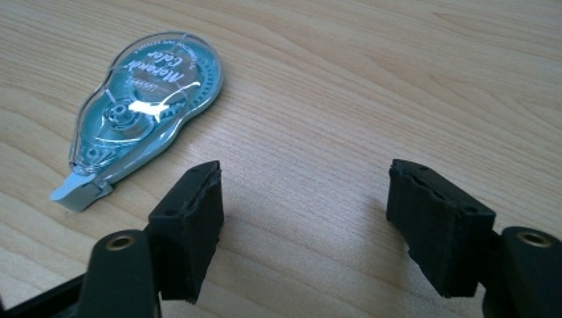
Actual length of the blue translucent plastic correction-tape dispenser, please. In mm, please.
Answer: around 83 mm
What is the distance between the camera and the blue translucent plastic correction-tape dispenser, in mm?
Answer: around 122 mm
